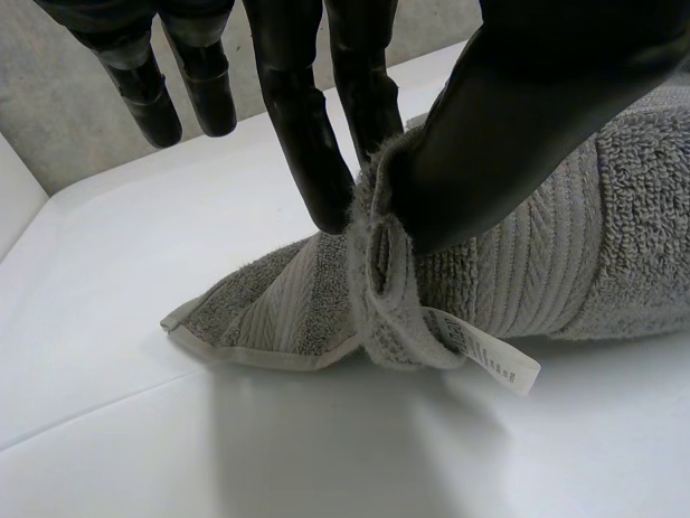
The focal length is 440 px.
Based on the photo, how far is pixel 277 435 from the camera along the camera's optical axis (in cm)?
19.5

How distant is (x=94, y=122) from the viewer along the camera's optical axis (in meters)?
0.660

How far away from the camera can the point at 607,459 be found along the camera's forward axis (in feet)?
0.489

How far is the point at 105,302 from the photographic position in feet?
1.106

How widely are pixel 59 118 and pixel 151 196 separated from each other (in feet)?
0.881

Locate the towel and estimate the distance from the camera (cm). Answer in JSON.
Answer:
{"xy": [617, 236], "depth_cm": 14.1}

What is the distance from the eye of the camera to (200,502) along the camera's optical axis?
0.178 meters

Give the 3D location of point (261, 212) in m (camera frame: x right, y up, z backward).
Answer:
(-0.074, 0.042, -0.391)

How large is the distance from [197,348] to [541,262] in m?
0.199

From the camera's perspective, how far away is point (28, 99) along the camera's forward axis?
62.4 cm

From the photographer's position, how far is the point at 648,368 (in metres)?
0.173

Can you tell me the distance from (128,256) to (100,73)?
0.390 metres

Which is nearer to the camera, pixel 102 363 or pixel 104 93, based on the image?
pixel 102 363

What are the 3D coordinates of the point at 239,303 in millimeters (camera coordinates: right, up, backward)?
(-60, -26, -251)

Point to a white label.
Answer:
[494,364]

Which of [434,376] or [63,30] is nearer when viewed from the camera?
[434,376]

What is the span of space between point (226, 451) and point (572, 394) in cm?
14.9

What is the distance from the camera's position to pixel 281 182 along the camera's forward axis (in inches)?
17.21

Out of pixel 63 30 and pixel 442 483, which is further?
pixel 63 30
